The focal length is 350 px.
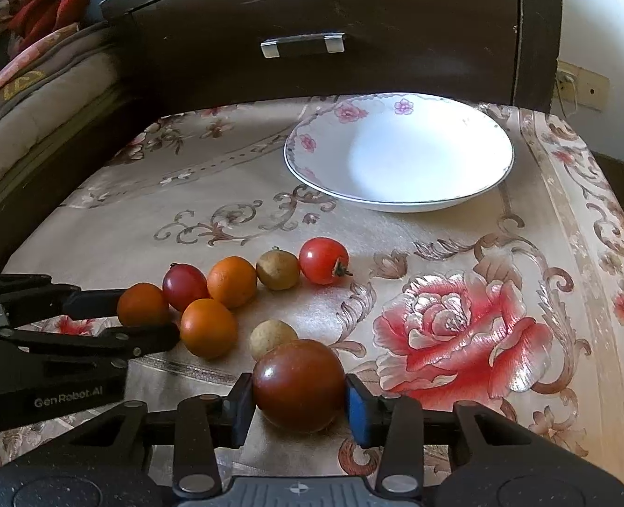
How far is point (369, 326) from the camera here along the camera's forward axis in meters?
0.188

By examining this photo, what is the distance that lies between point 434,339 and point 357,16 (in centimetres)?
32.4

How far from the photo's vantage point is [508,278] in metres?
0.190

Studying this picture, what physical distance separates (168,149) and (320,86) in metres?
0.198

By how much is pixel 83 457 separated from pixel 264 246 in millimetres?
203

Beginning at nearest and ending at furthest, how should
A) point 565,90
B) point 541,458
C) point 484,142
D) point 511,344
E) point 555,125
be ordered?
point 541,458
point 511,344
point 484,142
point 555,125
point 565,90

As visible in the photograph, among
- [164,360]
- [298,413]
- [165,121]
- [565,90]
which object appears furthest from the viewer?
[565,90]

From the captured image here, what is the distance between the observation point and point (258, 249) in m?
0.247

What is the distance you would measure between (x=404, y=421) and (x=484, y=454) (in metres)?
0.025

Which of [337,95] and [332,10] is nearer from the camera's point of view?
[332,10]

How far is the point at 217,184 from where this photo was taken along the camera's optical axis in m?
0.316

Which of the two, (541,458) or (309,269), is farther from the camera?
(309,269)

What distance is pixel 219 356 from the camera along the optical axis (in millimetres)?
190

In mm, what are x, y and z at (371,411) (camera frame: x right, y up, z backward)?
(18, -46, -93)

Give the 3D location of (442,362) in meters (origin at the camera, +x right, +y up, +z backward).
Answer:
(0.068, -0.055, -0.163)

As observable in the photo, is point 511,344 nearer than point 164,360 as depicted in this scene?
Yes

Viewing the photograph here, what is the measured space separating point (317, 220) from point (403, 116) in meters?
0.155

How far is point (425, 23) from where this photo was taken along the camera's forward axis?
0.285 metres

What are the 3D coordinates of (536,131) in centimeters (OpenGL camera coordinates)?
(24.2, 14.0, -30.2)

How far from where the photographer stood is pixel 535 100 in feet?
0.973

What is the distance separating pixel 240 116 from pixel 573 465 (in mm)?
436

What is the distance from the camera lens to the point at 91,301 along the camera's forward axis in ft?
0.608

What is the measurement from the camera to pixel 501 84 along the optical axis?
0.303m
